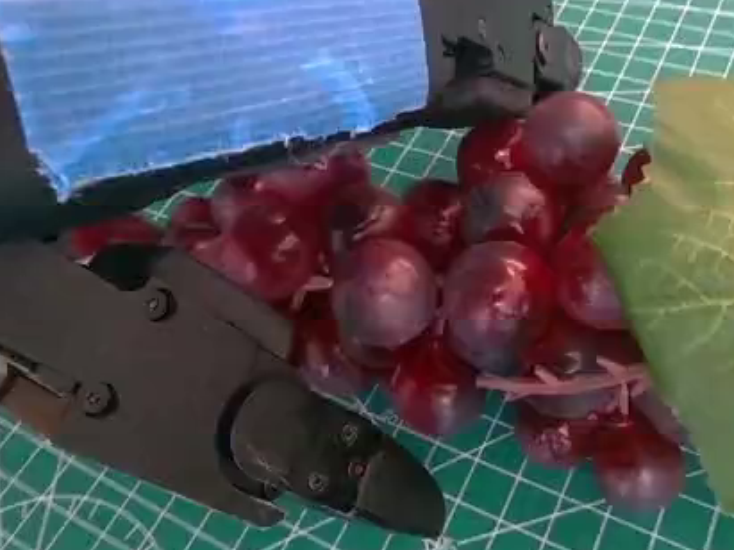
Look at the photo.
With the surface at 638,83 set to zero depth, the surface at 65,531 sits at -4 cm.
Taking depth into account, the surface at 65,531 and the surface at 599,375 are 13 cm apart.
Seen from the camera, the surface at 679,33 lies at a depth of 21 cm.
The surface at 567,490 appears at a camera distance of 14 cm.
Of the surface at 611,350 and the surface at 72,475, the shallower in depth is the surface at 611,350.
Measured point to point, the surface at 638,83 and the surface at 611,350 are 12 cm apart.
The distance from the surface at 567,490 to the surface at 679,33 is 15 cm.
